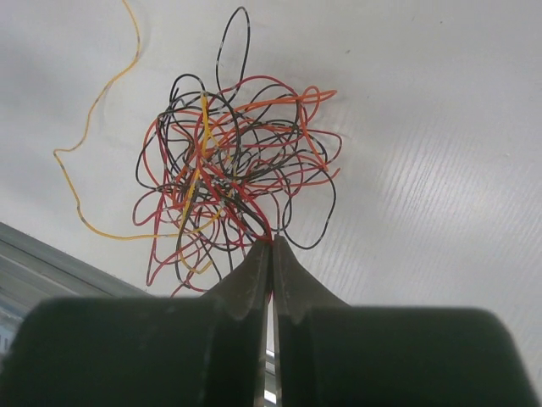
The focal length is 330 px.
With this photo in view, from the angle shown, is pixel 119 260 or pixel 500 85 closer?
pixel 500 85

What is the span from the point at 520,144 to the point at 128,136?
0.313 meters

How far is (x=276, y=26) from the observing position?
25.2 cm

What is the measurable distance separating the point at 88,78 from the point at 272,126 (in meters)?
0.184

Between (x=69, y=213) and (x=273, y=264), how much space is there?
0.310 metres

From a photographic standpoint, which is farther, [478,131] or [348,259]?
[348,259]

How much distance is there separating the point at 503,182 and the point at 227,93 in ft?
0.713

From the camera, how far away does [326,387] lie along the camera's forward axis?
2.9 cm

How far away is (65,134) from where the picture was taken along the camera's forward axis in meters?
0.321

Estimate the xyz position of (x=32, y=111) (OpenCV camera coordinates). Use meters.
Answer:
(-0.239, -0.096, 0.326)

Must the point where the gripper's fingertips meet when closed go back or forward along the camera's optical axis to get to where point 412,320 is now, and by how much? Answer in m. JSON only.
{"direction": "back", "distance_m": 0.117}

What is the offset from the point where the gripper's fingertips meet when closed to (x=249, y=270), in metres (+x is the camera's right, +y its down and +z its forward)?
(-0.006, 0.001, -0.048)

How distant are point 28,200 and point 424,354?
1.379 ft

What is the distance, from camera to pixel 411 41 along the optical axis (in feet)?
0.757

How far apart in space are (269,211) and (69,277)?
0.784 ft

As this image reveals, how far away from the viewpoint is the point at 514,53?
0.216 metres

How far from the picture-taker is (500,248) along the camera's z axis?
9.34 inches

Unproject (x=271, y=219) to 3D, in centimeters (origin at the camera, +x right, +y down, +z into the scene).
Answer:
(0.0, 0.9, 27.9)

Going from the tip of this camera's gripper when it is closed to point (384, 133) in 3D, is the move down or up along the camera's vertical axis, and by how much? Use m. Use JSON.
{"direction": "up", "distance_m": 0.073}

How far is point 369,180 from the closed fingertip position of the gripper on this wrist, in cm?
13.5

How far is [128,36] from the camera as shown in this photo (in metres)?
0.286

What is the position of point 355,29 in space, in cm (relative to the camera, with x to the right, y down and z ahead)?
(6.1, -13.0, 23.9)

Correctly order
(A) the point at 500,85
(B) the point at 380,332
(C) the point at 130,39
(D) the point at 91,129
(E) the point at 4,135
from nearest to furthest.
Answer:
(B) the point at 380,332
(A) the point at 500,85
(C) the point at 130,39
(D) the point at 91,129
(E) the point at 4,135

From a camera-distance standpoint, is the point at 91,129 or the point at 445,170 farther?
the point at 91,129

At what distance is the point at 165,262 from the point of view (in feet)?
1.031

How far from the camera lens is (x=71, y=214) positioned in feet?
1.103

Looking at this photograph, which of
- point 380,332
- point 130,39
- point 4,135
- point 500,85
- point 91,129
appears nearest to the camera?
point 380,332
